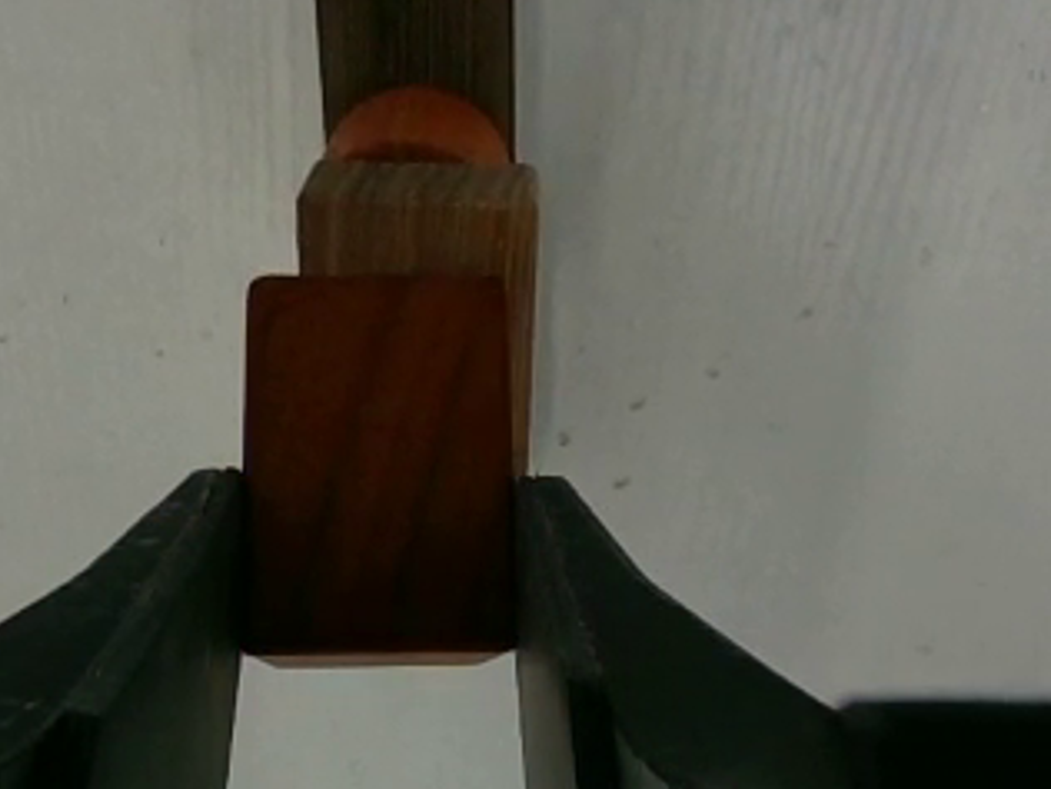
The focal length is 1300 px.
the brown plank at (377, 374) max extent: 0.043 meters.
estimated width of the brown plank at (377, 374): 0.030 meters.
depth at the brown plank at (377, 374): 0.150 meters.
